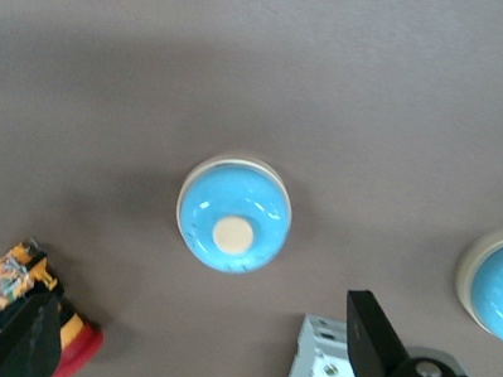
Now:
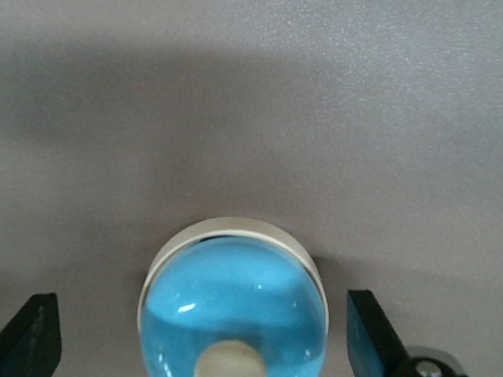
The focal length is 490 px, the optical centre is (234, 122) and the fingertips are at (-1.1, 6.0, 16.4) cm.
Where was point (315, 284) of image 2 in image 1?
[284, 193]
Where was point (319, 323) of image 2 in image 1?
[285, 211]
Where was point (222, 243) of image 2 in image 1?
[227, 167]
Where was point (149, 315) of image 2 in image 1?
[185, 207]
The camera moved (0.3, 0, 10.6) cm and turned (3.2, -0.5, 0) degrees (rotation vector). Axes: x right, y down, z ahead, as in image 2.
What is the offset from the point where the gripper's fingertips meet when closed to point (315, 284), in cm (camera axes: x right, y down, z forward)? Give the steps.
Match in image 1: (284, 193)
Lens distortion: small
Without the rotation = (284, 193) rotated by (-3.2, 0.5, 0) degrees = (289, 221)
Disparity in y = 221 - 284 = -63 px
Pixels from centre = 221 - 122 = 99 px
Depth = (focal length · move down - pixels from centre · move ahead) / disparity = (490 · 0 - 99 · 10.6) / (-63) = (0 - 1049.4) / (-63) = -1049.4 / (-63) = 16.7 cm
Right of the camera = (x - centre x) · depth / focal length = (315 - 234) · 16.7 / 490 = 2.8 cm
Down from the camera = (y - centre y) · depth / focal length = (284 - 122) · 16.7 / 490 = 5.5 cm
Offset = (right, down, depth) - fingertips = (2.8, 5.5, 16.7) - (-1.1, 6.0, 16.4) = (3.9, -0.5, 0.3) cm
Would the fingertips close on that exact spot? maybe
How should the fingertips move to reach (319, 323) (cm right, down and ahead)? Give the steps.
Match in image 1: (285, 211)
Lens distortion: small
Without the rotation = (285, 211) rotated by (-3.2, 0.5, 0) degrees = (290, 240)
Disparity in y = 240 - 323 = -83 px
Pixels from centre = 240 - 122 = 118 px
Depth = (focal length · move down - pixels from centre · move ahead) / disparity = (490 · 0 - 118 · 10.6) / (-83) = (0 - 1250.8) / (-83) = -1250.8 / (-83) = 15.1 cm
Right of the camera = (x - centre x) · depth / focal length = (319 - 234) · 15.1 / 490 = 2.6 cm
Down from the camera = (y - centre y) · depth / focal length = (323 - 122) · 15.1 / 490 = 6.2 cm
Offset = (right, down, depth) - fingertips = (2.6, 6.2, 15.1) - (-1.1, 6.0, 16.4) = (3.7, 0.2, -1.3) cm
Would the fingertips close on that exact spot? maybe
